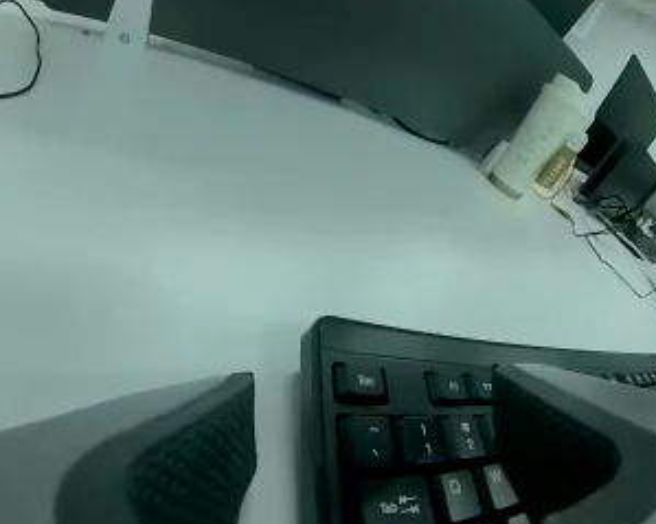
Would you say the point at (477, 86) sits under 0.78 metres away from the camera? True or false? -> true
Tell me the distance from the camera to the point at (341, 38). (Unit: m) Answer in a sentence. -> The point at (341, 38) sits about 0.326 metres away.
Tell me the distance from the viewpoint to the point at (608, 251). (Unit: m) Tell me briefly. -> 0.546 metres from the camera.
What distance separates the point at (178, 163) from the camera in m? Tell me briefly. -> About 0.193 metres.
Is the gap between the camera and the point at (123, 365) smaller than 0.07 metres? True or false? -> false
